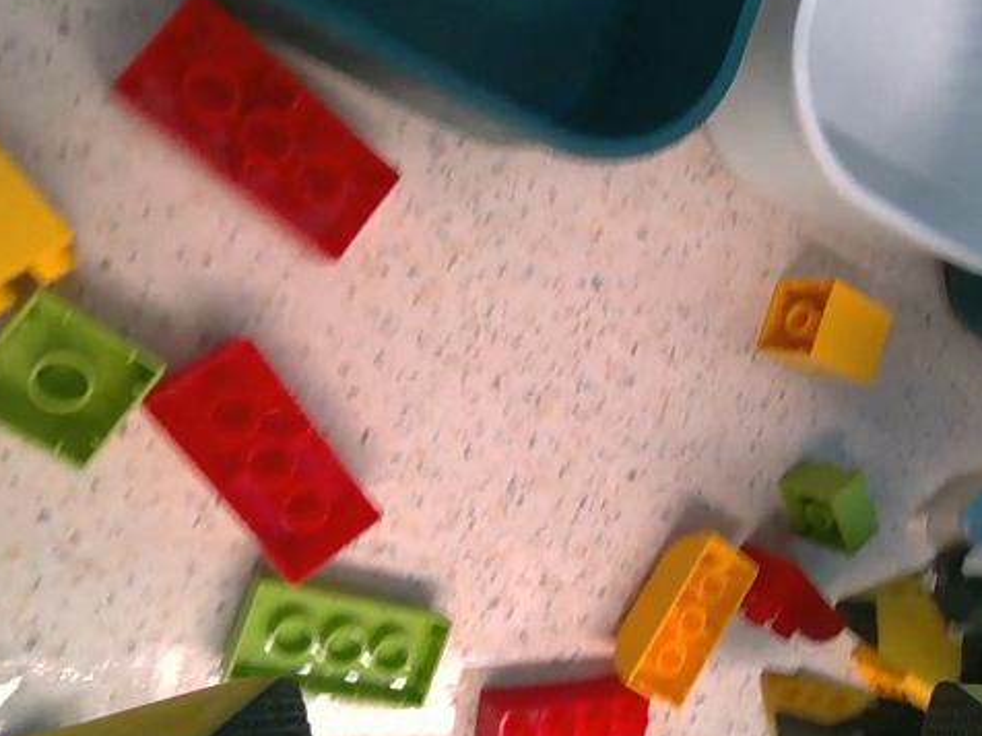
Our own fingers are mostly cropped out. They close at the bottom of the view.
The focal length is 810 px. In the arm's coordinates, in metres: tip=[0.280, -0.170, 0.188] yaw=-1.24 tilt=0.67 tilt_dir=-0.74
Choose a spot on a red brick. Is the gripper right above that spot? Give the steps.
Red brick: pixel (555, 734)
Where the gripper would land: (297, 473)
Offset right in the image ≈ 0.080 m
Offset up in the image ≈ -0.105 m
Image right, in the arm's axes = (cos(yaw), sin(yaw)) = (cos(-1.24), sin(-1.24)) = (0.325, -0.946)
Image up, in the arm's axes = (-sin(yaw), cos(yaw)) = (0.946, 0.325)
Move = offset right × image right + offset up × image up = 0.080 × (0.325, -0.946) + (-0.105) × (0.946, 0.325) = (-0.073, -0.110) m
New position = tip + move = (0.280, -0.170) + (-0.073, -0.110) = (0.207, -0.280) m
Length of the move = √((-0.073)² + (-0.110)²) = 0.132 m
Lined up (within 0.02 m)? 0.132 ≥ 0.02, so no
